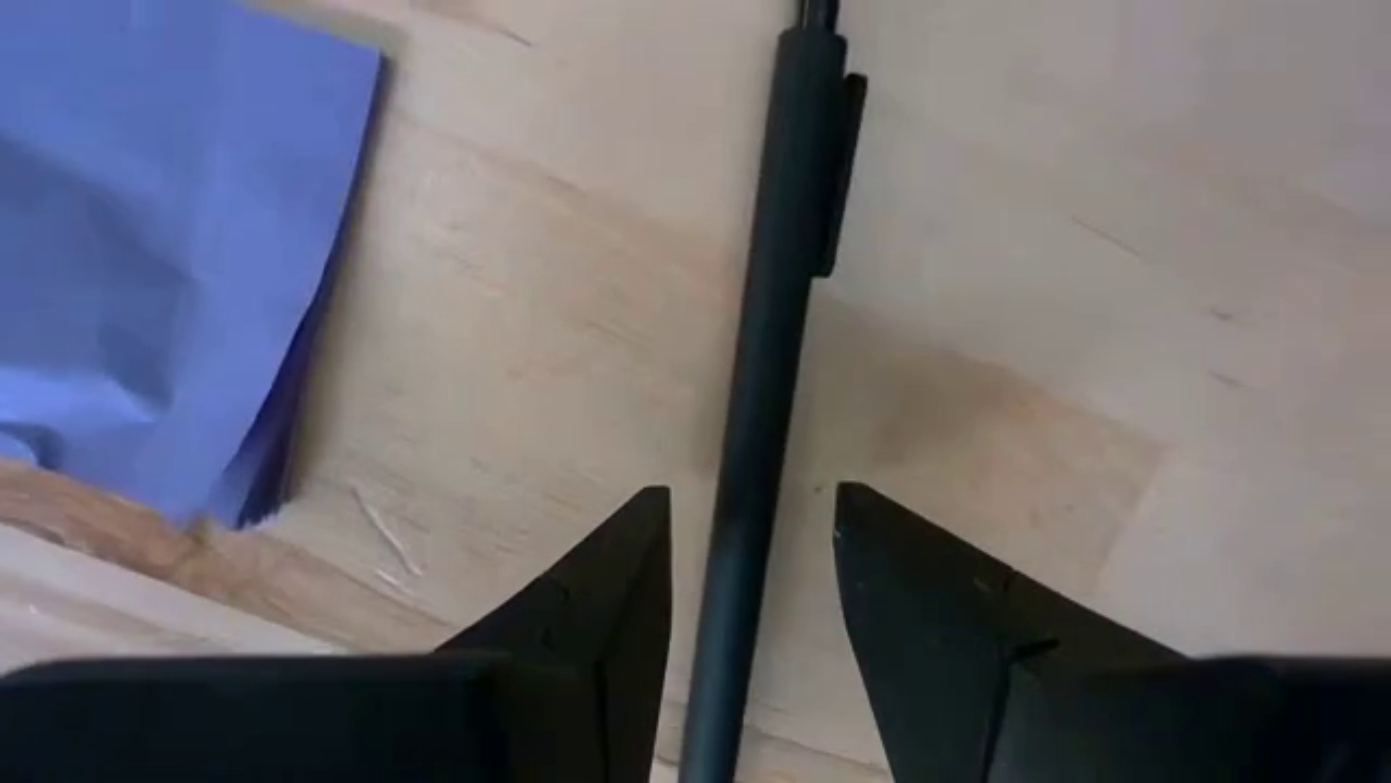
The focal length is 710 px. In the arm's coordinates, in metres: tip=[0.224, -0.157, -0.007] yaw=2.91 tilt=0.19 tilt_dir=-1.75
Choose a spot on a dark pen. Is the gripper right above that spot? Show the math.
Dark pen: pixel (766, 373)
Where the gripper would land: (765, 519)
Error right in the picture ~ 0.000 m
Error up in the picture ~ 0.023 m
Picture right, in the arm's axes = (cos(yaw), sin(yaw)) = (cos(2.91), sin(2.91)) = (-0.973, 0.230)
Picture up, in the arm's axes = (-sin(yaw), cos(yaw)) = (-0.230, -0.973)
Move = error right * picture right + error up * picture up = 0.000 * (-0.973, 0.230) + 0.023 * (-0.230, -0.973) = (-0.005, -0.022) m
Target = tip + move = (0.224, -0.157) + (-0.005, -0.022) = (0.219, -0.179) m
Length of the move = sqrt((-0.005)**2 + (-0.022)**2) = 0.023 m
Lined up (within 0.02 m)? 0.023 >= 0.02, so no
